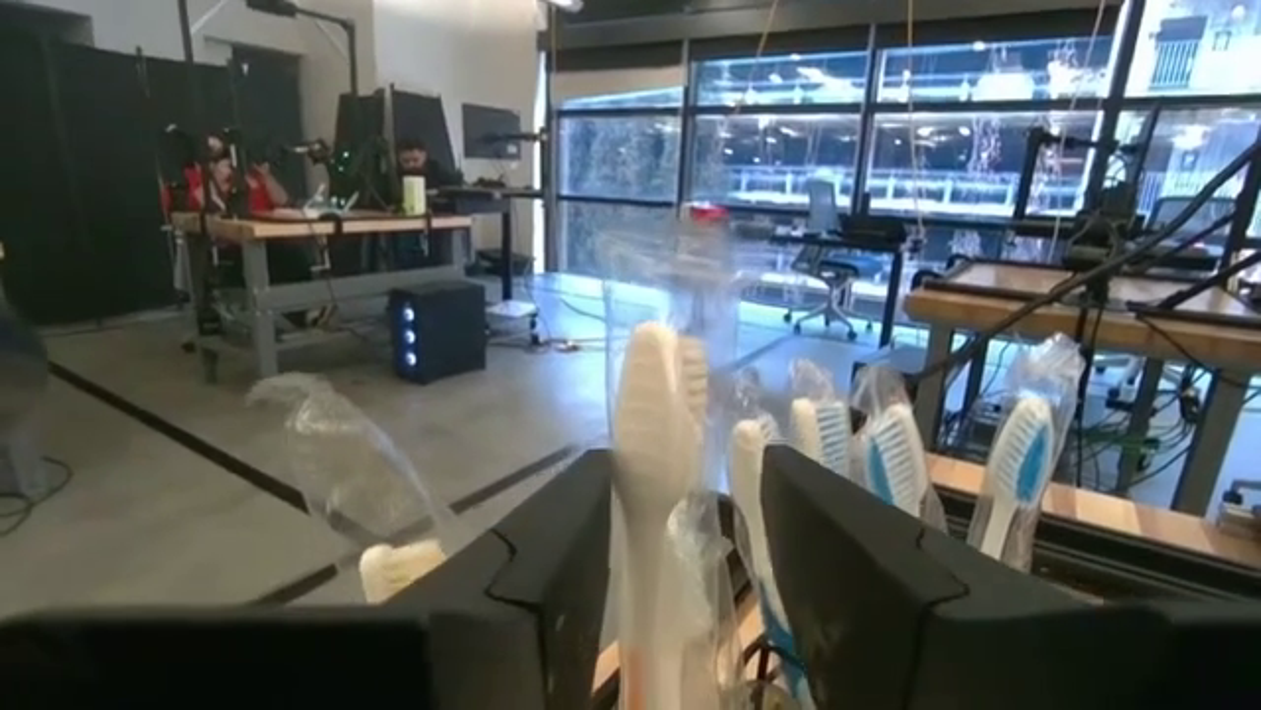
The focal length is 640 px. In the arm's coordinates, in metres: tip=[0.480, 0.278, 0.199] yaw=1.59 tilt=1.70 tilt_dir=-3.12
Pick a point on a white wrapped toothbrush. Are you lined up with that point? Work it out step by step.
White wrapped toothbrush: at (655, 423)
Where the gripper would land, going straight down: (693, 472)
Offset right in the picture ≈ -0.007 m
Offset up in the picture ≈ 0.002 m
Picture right, in the arm's axes = (cos(yaw), sin(yaw)) = (cos(1.59), sin(1.59)) = (-0.019, 1.000)
Picture up, in the arm's axes = (-sin(yaw), cos(yaw)) = (-1.000, -0.019)
Move = offset right × picture right + offset up × picture up = -0.007 × (-0.019, 1.000) + 0.002 × (-1.000, -0.019) = (-0.002, -0.007) m
Target = tip + move = (0.480, 0.278) + (-0.002, -0.007) = (0.478, 0.271) m
Distance to move = √((-0.002)² + (-0.007)²) = 0.007 m
Lined up (within 0.02 m)? 0.007 < 0.02, so yes
